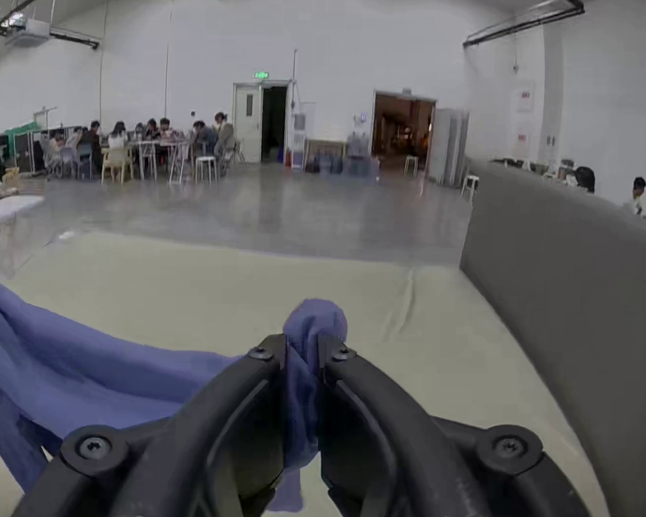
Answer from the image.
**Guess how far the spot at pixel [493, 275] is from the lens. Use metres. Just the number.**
0.98

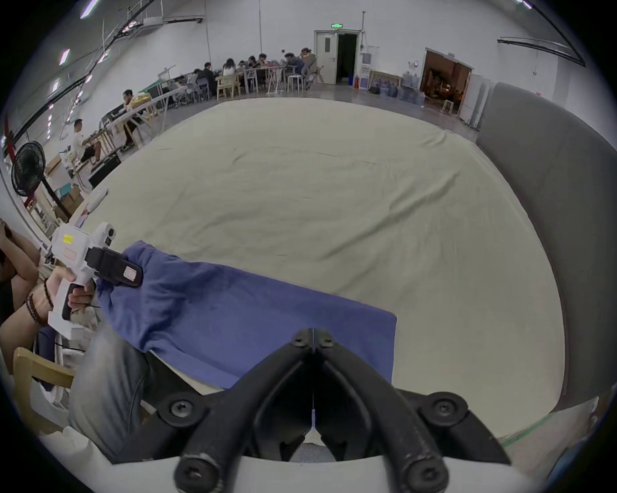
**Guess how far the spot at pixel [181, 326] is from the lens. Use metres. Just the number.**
0.22

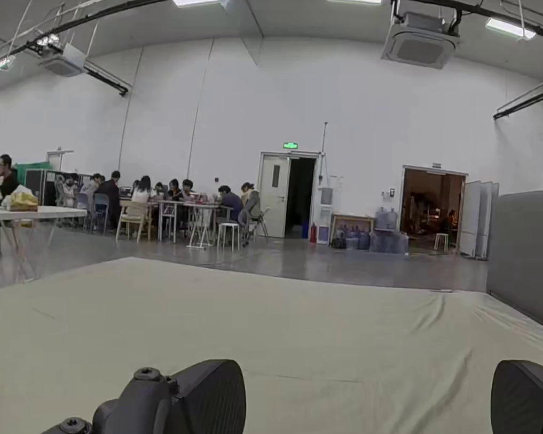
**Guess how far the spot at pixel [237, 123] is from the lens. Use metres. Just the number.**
7.77

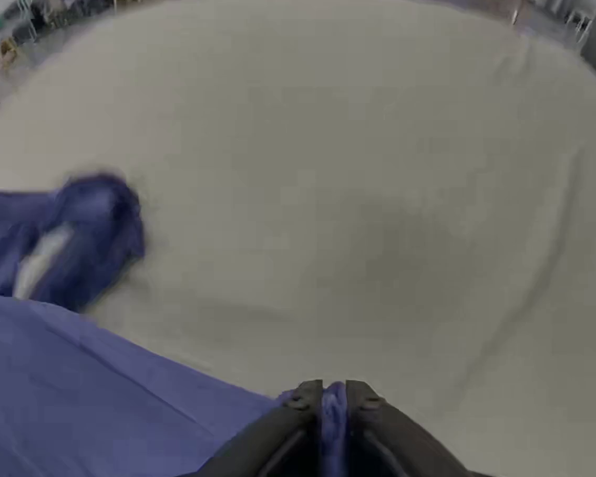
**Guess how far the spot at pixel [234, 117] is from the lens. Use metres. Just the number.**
0.75

